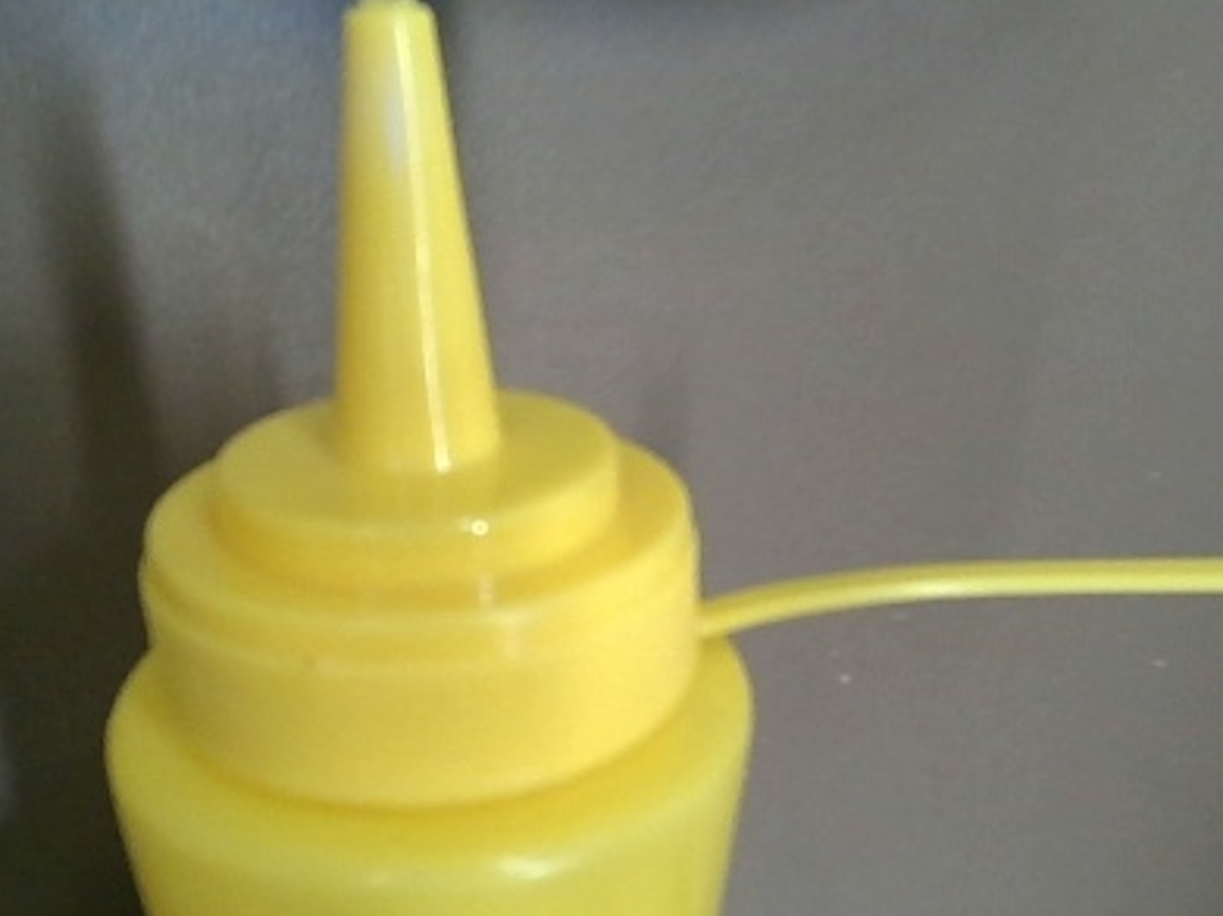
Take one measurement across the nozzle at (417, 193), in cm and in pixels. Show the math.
Real size ≈ 2.8 cm
Opposite edges: (417, 1), (417, 473)
Apparent size = 473 - 1 = 472 px
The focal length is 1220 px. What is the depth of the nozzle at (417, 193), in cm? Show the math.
Depth = focal length × real size / apparent size = 1220 × 2.8 / 472 = 7.2 cm
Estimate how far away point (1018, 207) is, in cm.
20.3
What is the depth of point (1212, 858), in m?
0.319
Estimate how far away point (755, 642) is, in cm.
21.4
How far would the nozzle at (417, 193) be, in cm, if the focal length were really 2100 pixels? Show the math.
Depth = focal length × real size / apparent size = 2100 × 2.8 / 472 = 12.5 cm
